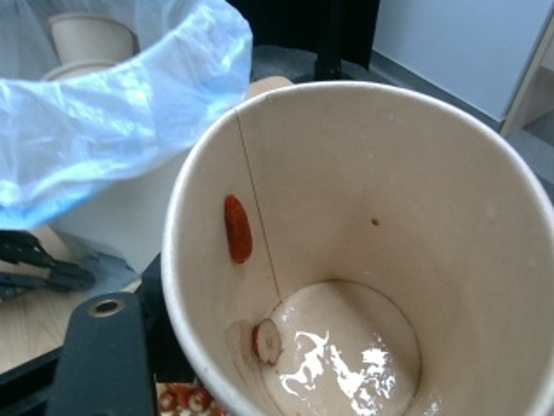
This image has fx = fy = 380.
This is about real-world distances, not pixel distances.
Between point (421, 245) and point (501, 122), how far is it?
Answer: 63.2 in.
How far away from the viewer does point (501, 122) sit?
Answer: 56.5 in.
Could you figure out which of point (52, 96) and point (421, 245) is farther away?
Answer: Point (52, 96).
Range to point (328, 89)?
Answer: 3.7 in.
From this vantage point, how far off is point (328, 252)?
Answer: 6.3 in.
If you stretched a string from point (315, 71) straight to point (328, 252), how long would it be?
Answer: 66.8 in.
